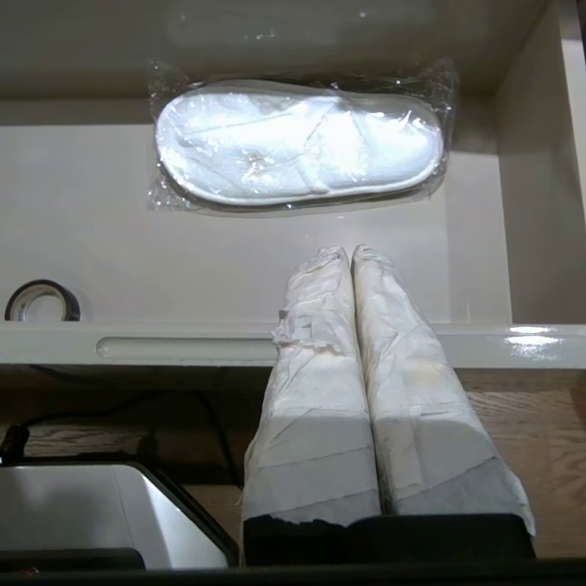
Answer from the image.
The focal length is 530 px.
Q: Planning a pinch grasp: is the plastic wrap @ (x=289, y=143) narrower than the 200 millimeters finger gap?
A: Yes
Q: What's the physical length of the plastic wrap @ (x=289, y=143)? Report lengths in mm.
A: 283
